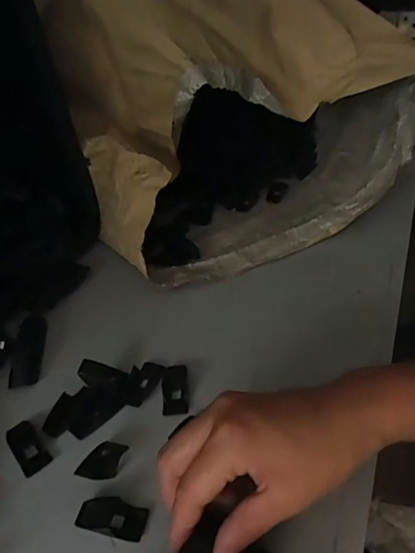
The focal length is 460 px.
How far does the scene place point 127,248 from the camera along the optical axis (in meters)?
0.422

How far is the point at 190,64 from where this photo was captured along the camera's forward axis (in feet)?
1.196

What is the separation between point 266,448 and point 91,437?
14.8cm

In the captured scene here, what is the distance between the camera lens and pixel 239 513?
0.816 feet

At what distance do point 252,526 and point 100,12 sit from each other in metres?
0.407

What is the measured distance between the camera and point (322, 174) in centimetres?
54.4

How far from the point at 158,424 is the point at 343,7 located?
0.440m

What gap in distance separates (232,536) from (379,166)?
0.394m

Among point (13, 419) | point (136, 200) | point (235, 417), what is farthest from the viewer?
point (136, 200)

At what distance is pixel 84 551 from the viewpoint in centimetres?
27.9

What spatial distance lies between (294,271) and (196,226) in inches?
5.05

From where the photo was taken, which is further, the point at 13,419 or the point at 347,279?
the point at 347,279

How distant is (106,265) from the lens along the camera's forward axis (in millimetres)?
468

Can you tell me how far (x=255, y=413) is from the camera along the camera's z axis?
0.240 m

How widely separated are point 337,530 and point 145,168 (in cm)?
31.9

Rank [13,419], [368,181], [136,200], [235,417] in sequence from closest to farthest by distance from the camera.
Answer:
[235,417], [13,419], [136,200], [368,181]

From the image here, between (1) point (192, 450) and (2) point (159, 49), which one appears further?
(2) point (159, 49)

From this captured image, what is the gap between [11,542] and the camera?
289 millimetres

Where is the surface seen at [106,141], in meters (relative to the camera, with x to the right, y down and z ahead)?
(-0.098, -0.131, 0.442)

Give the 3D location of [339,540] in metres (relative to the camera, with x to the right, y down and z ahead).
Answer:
(0.078, 0.153, 0.272)

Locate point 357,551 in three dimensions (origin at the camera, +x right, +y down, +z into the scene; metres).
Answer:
(0.086, 0.156, 0.266)

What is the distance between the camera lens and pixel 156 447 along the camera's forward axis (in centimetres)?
32.2

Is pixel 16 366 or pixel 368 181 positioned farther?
pixel 368 181
